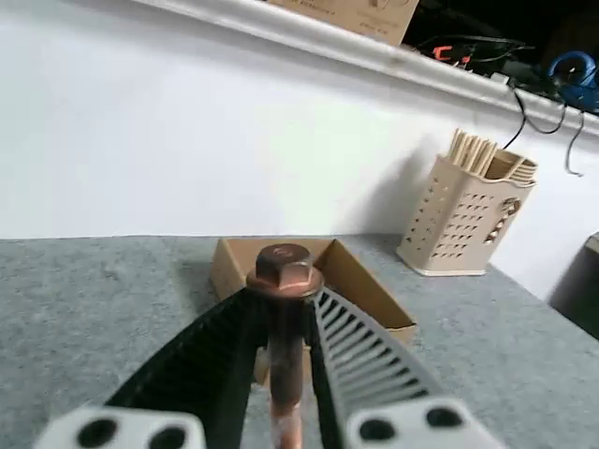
- the box at pixel (360, 280) distance from lens (centimetres): 50.3
- distance between the box at pixel (360, 280) and the spot at pixel (196, 413) (centimetres): 43.2
- the perforated beige holder at pixel (468, 220) / the spot at pixel (226, 434) distance (centimetres): 59.9
- camera-to-perforated beige holder at pixel (468, 220) distance (centimetres): 62.2
